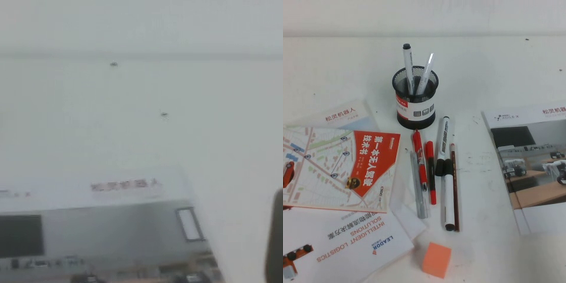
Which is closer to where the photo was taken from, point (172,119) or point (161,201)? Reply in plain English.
Point (161,201) is in front.
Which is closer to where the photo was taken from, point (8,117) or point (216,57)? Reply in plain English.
Point (8,117) is in front.
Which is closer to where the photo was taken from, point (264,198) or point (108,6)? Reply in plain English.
Point (264,198) is in front.
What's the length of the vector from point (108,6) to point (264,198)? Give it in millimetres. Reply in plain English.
Estimated: 334 millimeters.
